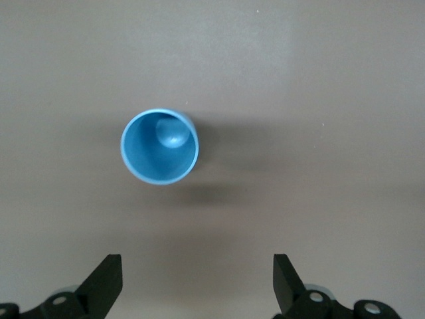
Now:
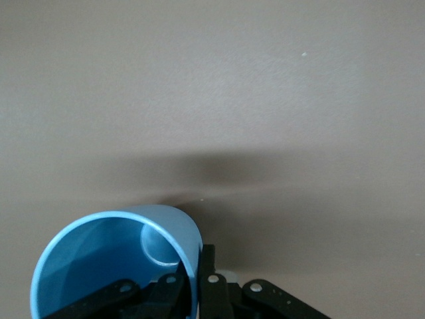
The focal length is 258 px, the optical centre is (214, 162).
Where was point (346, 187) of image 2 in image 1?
[276, 102]
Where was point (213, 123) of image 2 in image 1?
[197, 52]
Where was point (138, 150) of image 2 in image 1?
[147, 66]
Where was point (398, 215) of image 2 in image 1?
[306, 122]
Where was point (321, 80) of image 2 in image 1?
[267, 30]
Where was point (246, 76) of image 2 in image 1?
[220, 22]
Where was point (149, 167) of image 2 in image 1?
[153, 79]
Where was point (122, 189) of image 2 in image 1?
[135, 92]
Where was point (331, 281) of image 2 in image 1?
[263, 161]
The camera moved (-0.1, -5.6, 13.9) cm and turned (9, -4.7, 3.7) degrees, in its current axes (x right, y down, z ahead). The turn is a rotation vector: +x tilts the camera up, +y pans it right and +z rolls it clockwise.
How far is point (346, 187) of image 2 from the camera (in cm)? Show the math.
Same point in image 1: (276, 102)
Lens distortion: small
With the camera's turn undone = (276, 102) rotated by (-9, 4.7, -3.7) degrees = (294, 138)
Shift in x = 294 - 346 = -52 px
Pixels from centre = 294 - 214 = 80 px
Depth = (focal length * move right - pixels from centre * move ahead) / shift = (258 * (-0.1) - 80 * 13.9) / (-52) = (-25.8 - 1112) / (-52) = -1137.8 / (-52) = 21.9 cm
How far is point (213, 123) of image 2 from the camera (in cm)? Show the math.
Same point in image 1: (197, 52)
Lens distortion: small
With the camera's turn undone = (197, 52) rotated by (-9, 4.7, -3.7) degrees = (213, 98)
Shift in y = 98 - 123 = -25 px
Pixels from centre = 98 - 162 = -64 px
Depth = (focal length * move down - pixels from centre * move ahead) / shift = (258 * (-5.6) - (-64) * 13.9) / (-25) = (-1444.8 - (-889.6)) / (-25) = -555.2 / (-25) = 22.2 cm
